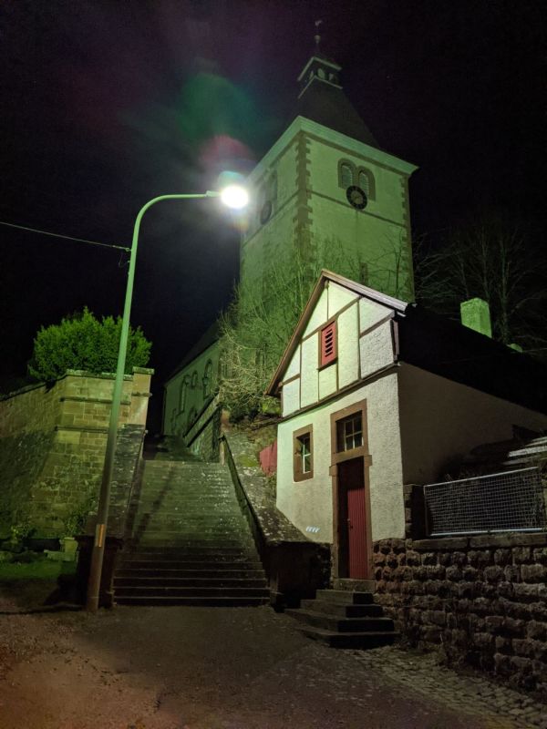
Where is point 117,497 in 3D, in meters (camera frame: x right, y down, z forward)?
(-3.42, 2.92, 11.43)

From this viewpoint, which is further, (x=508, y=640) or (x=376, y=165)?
(x=376, y=165)

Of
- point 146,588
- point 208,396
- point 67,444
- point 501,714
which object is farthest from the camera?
point 208,396

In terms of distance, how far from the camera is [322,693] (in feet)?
18.0

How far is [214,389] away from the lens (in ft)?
80.7

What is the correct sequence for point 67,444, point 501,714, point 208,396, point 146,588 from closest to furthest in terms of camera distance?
1. point 501,714
2. point 146,588
3. point 67,444
4. point 208,396

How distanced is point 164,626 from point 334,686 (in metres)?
3.11

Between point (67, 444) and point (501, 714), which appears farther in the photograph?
point (67, 444)

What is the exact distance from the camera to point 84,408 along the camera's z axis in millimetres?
16672

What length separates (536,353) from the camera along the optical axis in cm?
2002

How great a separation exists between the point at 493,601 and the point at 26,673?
17.4 feet

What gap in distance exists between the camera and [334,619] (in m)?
8.00

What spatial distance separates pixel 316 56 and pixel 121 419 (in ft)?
96.3

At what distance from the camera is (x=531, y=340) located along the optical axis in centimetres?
2194

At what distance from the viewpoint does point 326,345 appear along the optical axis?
40.4ft

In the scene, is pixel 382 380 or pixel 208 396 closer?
pixel 382 380

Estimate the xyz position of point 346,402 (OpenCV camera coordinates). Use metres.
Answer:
(1.53, 0.79, 10.93)

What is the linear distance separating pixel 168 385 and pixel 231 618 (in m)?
32.2

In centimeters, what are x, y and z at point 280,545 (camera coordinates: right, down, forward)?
(13, 343, 992)

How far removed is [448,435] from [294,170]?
21.9 meters

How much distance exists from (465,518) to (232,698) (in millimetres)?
4148

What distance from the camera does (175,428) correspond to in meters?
35.0

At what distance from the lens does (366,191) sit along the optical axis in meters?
29.6
